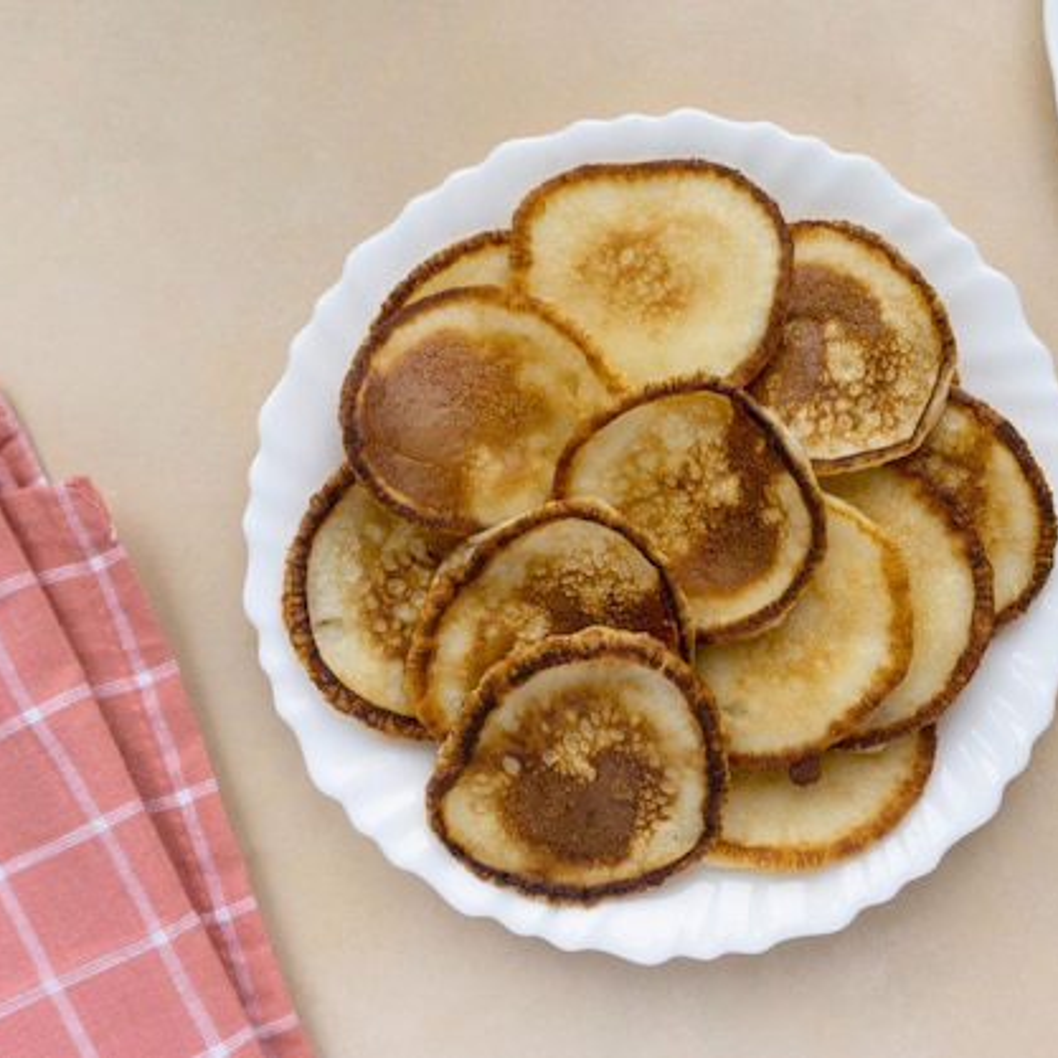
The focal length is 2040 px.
Measured from the camera, the pancake with dark center at (x=582, y=770) is 0.608 metres away.
The stack of pancakes at (x=666, y=534) lies at a distance from the pancake with dark center at (x=582, y=770) of about 0.075 metres.
distance from the point at (x=178, y=252) to the scalloped white plate at (x=967, y=729) is roughly 0.291 metres
Between the point at (x=6, y=323) and the point at (x=247, y=881), the distance is 0.193 metres.
The range from the camera to the stack of pancakes at (x=666, y=534) is 0.600 metres.
In camera coordinates, the scalloped white plate at (x=967, y=729) has a depth of 0.630 metres.
